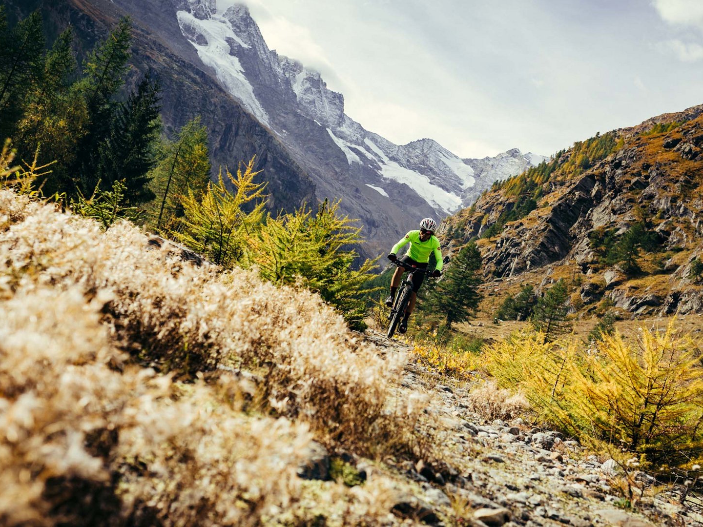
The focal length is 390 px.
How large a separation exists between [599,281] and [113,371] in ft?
278

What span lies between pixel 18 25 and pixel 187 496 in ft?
264

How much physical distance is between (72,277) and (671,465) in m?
8.10

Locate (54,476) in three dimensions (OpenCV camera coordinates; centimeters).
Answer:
(-102, 74, 145)

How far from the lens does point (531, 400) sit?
7.56m

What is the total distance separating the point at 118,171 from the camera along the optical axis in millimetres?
42523

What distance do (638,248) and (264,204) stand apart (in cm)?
8564

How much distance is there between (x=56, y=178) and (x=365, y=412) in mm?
47282

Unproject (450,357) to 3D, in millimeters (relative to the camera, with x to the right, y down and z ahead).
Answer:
(3231, 3018, 12425)

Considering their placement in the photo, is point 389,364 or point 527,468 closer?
point 389,364

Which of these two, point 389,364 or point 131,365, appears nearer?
point 131,365

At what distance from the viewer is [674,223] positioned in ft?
241

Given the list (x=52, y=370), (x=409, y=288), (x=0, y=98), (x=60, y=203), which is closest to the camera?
(x=52, y=370)

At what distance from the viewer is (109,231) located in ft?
15.3

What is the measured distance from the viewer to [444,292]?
155ft

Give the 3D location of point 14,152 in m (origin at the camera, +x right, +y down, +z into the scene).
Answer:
(-2.27, -0.76, 2.87)

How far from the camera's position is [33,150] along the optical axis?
148ft

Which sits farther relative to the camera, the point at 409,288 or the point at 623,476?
the point at 409,288

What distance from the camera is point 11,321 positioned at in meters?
1.87

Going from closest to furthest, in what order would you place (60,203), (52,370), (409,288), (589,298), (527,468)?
(52,370)
(527,468)
(60,203)
(409,288)
(589,298)

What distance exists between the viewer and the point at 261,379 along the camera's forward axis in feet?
11.9

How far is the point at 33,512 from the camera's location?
117 centimetres

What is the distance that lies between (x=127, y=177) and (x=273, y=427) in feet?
156
